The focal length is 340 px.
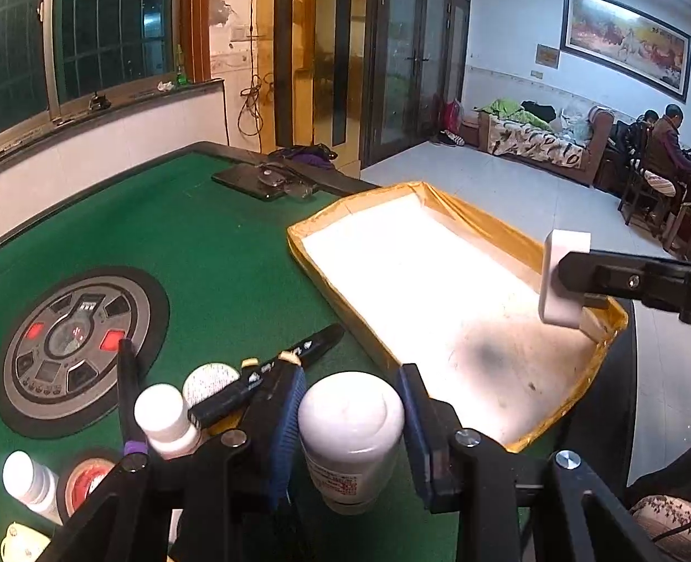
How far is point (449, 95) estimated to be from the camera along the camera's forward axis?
12.176 feet

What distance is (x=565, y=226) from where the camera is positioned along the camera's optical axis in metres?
2.174

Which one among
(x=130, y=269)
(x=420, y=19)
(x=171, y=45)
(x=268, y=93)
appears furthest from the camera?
(x=420, y=19)

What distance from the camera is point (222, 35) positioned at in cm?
120.8

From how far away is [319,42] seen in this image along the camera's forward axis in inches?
50.74

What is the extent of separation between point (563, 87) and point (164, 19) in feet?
14.541

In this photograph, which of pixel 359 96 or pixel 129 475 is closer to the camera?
pixel 129 475

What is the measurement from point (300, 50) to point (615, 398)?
1.678m

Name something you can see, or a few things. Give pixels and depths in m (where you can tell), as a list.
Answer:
- tape roll (87,478)
- phone (250,182): 0.514 m
- round dial (81,348): 0.244 m
- yellow-rimmed tray (322,276): 0.286 m

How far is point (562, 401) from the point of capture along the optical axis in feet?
0.696

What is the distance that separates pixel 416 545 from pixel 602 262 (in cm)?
17.8

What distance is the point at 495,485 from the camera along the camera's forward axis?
5.9 centimetres

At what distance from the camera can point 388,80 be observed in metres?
2.599

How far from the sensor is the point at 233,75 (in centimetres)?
136.6

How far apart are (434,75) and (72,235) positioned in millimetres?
3867

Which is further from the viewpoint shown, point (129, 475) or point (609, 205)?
point (609, 205)

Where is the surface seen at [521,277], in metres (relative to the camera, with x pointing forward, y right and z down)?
(0.318, 0.180, -0.004)

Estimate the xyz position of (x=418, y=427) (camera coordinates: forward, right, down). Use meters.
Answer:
(0.086, 0.020, 0.040)
